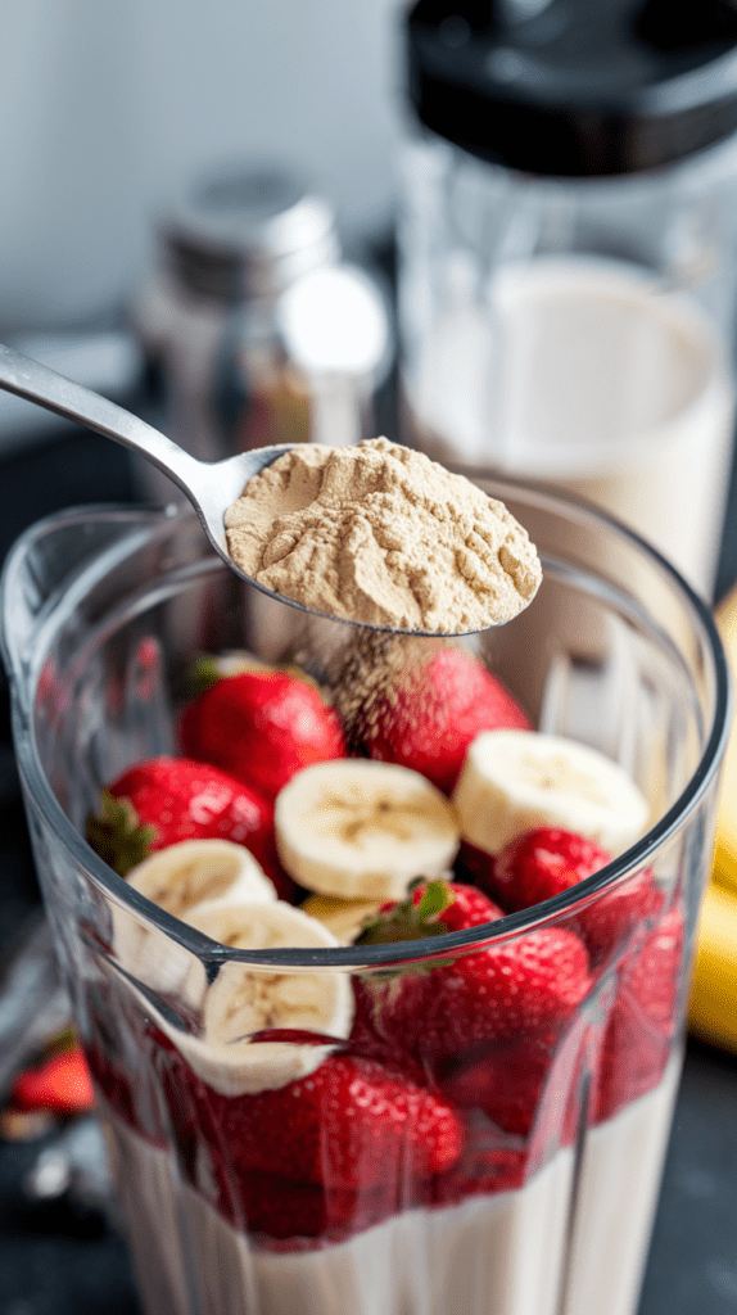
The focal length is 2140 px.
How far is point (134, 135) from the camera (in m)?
0.64
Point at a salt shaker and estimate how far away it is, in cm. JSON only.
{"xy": [260, 321], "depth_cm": 54.9}
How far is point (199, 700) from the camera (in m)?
0.41
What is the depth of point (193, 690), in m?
0.42
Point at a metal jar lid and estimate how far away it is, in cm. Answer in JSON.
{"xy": [247, 233], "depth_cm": 53.3}
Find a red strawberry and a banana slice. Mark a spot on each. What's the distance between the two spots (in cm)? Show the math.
Red strawberry: at (331, 1129), depth ≈ 34.8 cm
Banana slice: at (265, 1001), depth ≈ 33.9 cm
Offset in the image plane ≈ 2.4 cm
Depth offset = 34.8 − 33.9 = 0.9 cm
Straight-line distance = √(offset in the image plane² + depth offset²) = √(2.4² + 0.9²) = 2.6 cm
